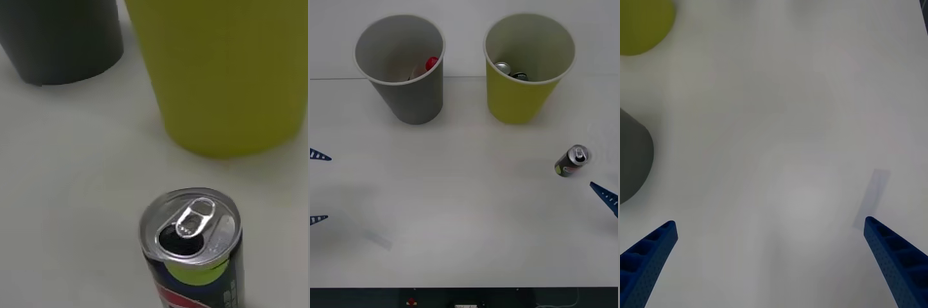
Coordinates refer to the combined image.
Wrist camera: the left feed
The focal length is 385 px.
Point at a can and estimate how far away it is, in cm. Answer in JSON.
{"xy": [193, 271], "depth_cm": 18.1}
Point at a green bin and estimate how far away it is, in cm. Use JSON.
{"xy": [233, 22], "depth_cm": 26.9}
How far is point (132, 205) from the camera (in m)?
0.348
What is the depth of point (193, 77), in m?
0.312
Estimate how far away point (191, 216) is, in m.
0.195
